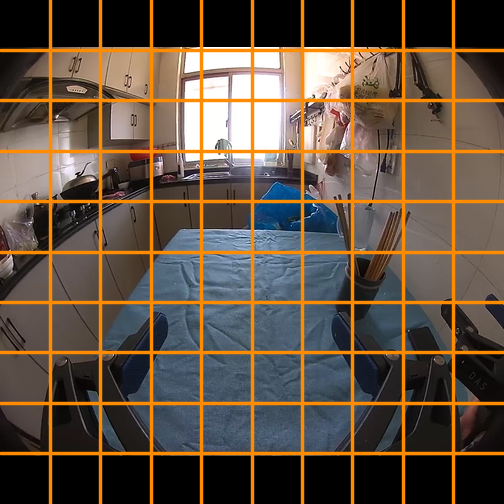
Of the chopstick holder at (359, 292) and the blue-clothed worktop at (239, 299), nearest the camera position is the chopstick holder.
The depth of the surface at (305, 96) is 1410 mm.
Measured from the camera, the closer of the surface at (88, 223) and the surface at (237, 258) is the surface at (237, 258).
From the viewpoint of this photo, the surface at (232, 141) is 1856 mm away.
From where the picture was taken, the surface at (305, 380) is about 234 mm away.
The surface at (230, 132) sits 1793 mm from the camera.
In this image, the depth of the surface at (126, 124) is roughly 1173 mm.
